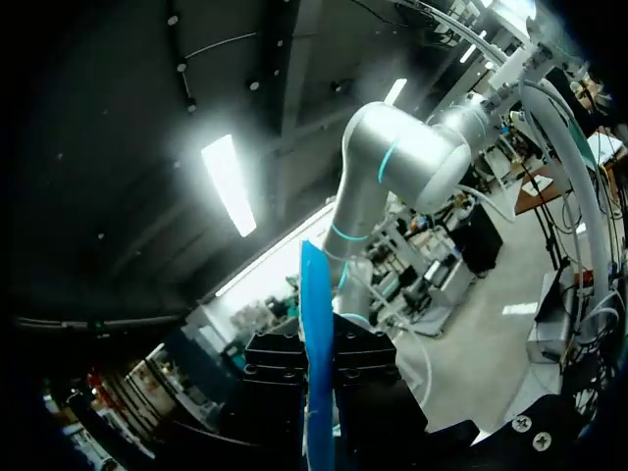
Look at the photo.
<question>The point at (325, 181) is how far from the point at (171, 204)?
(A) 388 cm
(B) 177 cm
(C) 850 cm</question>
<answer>A</answer>
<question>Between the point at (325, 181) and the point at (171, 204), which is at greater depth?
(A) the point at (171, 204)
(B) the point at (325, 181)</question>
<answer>B</answer>
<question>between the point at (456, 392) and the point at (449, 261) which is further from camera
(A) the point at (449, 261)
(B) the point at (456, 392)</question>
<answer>A</answer>
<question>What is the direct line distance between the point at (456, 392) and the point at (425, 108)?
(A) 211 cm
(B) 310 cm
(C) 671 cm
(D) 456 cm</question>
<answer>C</answer>
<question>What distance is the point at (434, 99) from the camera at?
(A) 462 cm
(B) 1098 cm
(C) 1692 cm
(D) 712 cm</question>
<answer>A</answer>
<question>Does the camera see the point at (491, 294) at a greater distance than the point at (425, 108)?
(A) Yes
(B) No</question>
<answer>B</answer>
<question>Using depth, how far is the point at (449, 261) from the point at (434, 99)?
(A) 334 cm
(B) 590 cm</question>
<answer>B</answer>
